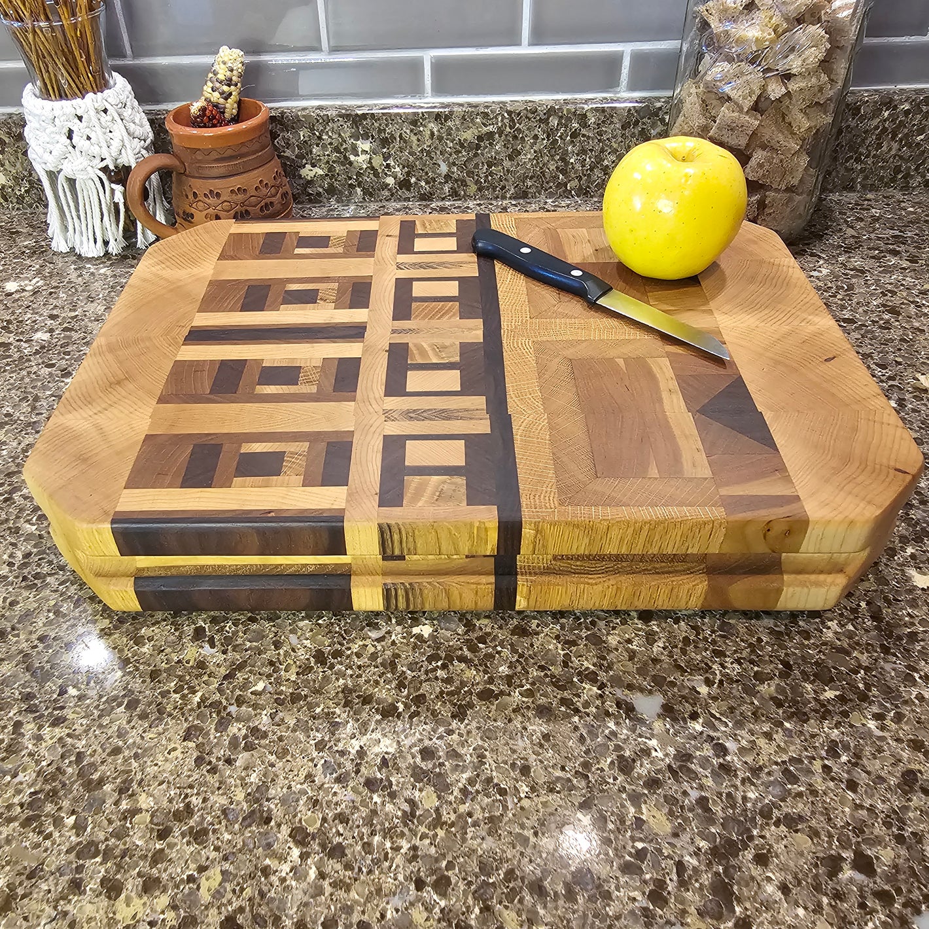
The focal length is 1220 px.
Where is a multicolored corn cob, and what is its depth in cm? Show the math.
Location: (220, 91)
Edges: (206, 128), (237, 48)
Span in pixels = sqrt((237 - 206)**2 + (128 - 48)**2) = 86 px
Real span ~ 5.8 cm
Depth = focal length * real span / span in pixels = 1220 * 5.8 / 86 = 82.3 cm
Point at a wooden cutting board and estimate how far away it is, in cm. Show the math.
Location: (461, 427)
Edges: (51, 420), (909, 440)
Span in pixels = sqrt((909 - 51)**2 + (440 - 420)**2) = 858 px
Real span ~ 44.2 cm
Depth = focal length * real span / span in pixels = 1220 * 44.2 / 858 = 62.8 cm
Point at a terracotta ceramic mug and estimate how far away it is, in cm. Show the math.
Location: (216, 172)
Edges: (126, 192), (277, 159)
Span in pixels = sqrt((277 - 126)**2 + (192 - 159)**2) = 155 px
Real span ~ 10.5 cm
Depth = focal length * real span / span in pixels = 1220 * 10.5 / 155 = 82.6 cm
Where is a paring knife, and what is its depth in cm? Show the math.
Location: (589, 287)
Edges: (473, 235), (728, 354)
Span in pixels = sqrt((728 - 473)**2 + (354 - 235)**2) = 281 px
Real span ~ 16.7 cm
Depth = focal length * real span / span in pixels = 1220 * 16.7 / 281 = 72.5 cm
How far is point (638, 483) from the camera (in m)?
0.603
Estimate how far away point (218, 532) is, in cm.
59.1
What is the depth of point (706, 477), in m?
0.606
